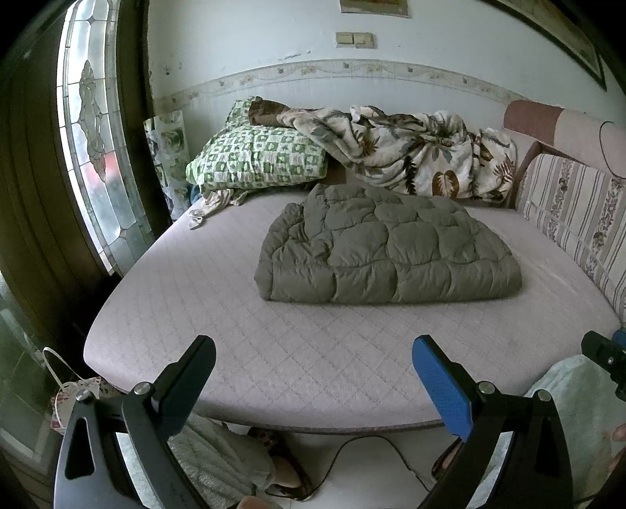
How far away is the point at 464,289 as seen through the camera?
0.352 meters

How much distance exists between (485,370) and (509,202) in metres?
0.900

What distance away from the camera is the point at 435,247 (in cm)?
36.9

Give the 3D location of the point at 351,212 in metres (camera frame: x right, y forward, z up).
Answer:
(0.073, 0.439, 0.106)

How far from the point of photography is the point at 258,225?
26.70 inches

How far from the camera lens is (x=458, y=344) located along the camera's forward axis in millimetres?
314

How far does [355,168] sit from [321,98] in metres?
0.449

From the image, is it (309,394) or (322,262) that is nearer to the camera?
(309,394)

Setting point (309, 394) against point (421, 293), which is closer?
point (309, 394)

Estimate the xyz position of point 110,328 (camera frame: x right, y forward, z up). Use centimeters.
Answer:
(-43.8, 37.6, -13.1)

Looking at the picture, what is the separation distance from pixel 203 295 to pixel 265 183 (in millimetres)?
505

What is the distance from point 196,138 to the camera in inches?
39.97

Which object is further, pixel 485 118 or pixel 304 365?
pixel 485 118

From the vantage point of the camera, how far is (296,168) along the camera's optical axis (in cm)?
74.0

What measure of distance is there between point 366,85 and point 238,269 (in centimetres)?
96.5

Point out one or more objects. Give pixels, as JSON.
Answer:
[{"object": "window", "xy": [94, 129]}]

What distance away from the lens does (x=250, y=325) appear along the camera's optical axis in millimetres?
377

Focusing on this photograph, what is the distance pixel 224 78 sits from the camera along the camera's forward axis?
2.765ft
